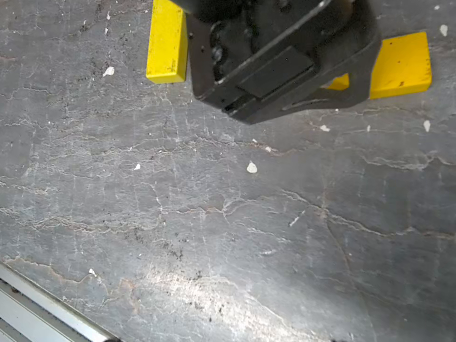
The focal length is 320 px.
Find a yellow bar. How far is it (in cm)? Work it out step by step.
Pixel: (401, 75)
Endpoints: (394, 37), (402, 94)
Span in the image = sqrt((402 - 394)**2 + (94 - 37)**2) = 58 px
Real span ~ 3.3 cm
Depth = focal length * real span / span in the image = 320 * 3.3 / 58 = 18.2 cm
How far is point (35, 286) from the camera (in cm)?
28.8
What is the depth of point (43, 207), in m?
0.295
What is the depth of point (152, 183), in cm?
25.6
